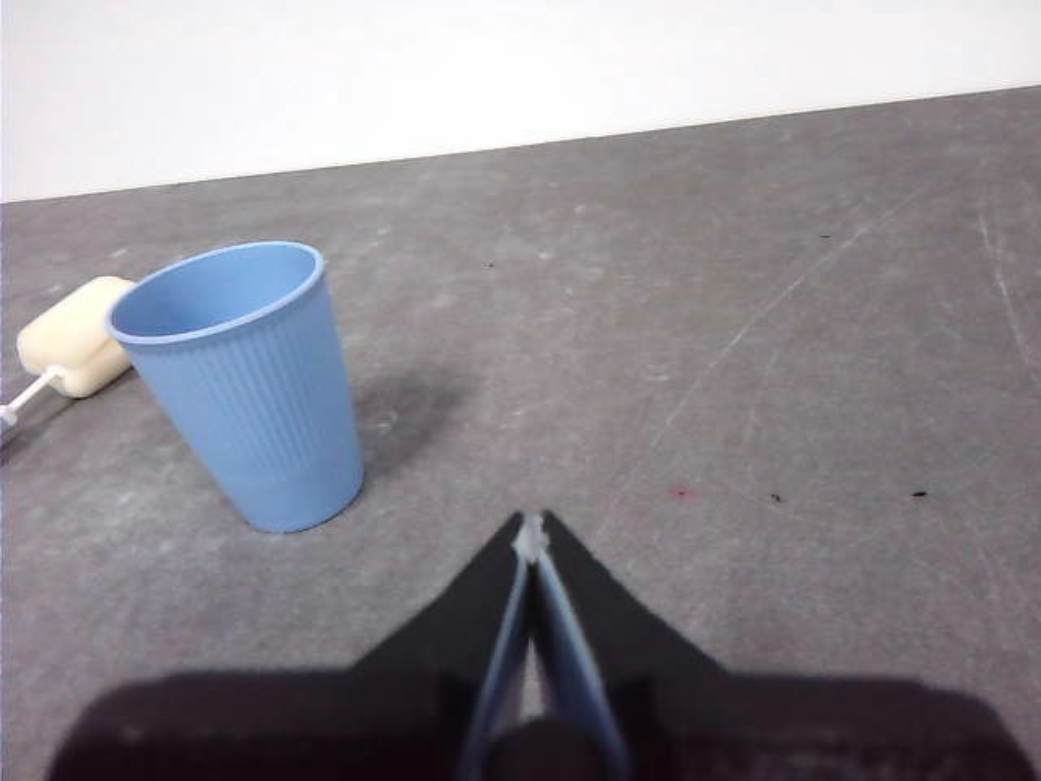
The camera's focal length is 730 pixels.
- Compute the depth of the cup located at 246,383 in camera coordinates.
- 10.5 inches
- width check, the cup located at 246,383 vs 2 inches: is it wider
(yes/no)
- Yes
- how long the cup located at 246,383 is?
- 4.8 inches
